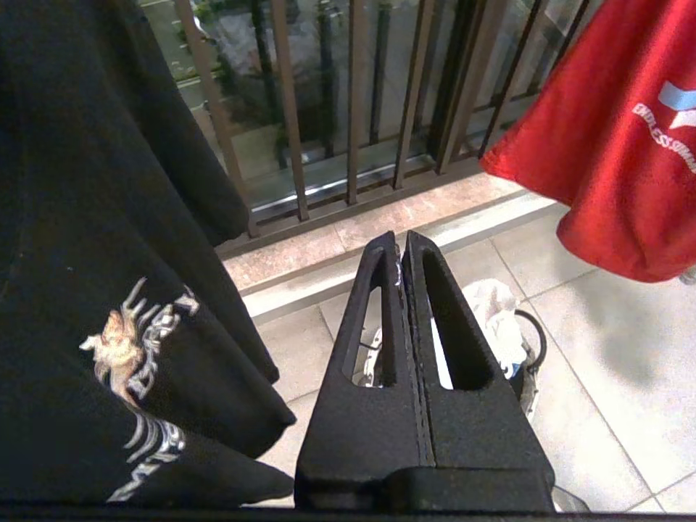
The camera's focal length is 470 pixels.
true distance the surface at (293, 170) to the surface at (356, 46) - 33.0 cm
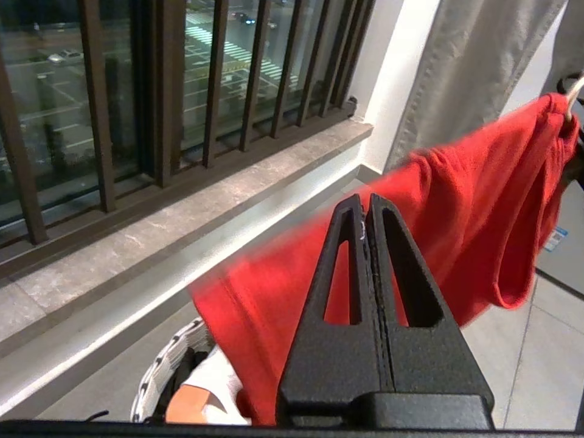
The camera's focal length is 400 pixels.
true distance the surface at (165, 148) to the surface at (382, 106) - 86.0 cm
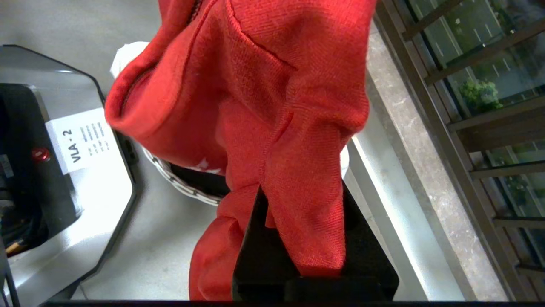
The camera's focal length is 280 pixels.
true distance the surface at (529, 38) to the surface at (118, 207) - 81.2 cm
